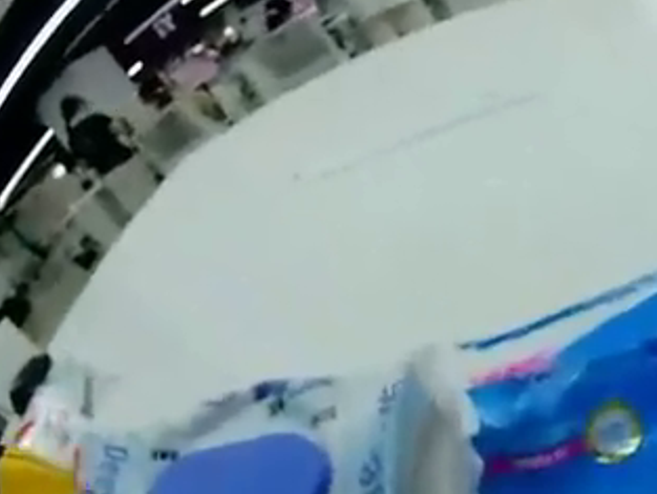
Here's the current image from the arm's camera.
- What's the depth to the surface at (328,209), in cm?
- 35.6 cm from the camera.
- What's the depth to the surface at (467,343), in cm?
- 17.8 cm from the camera.
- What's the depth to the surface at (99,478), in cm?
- 21.1 cm from the camera.
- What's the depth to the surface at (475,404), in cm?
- 11.0 cm from the camera.
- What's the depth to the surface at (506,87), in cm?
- 37.7 cm from the camera.
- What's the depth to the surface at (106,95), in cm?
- 431.3 cm from the camera.
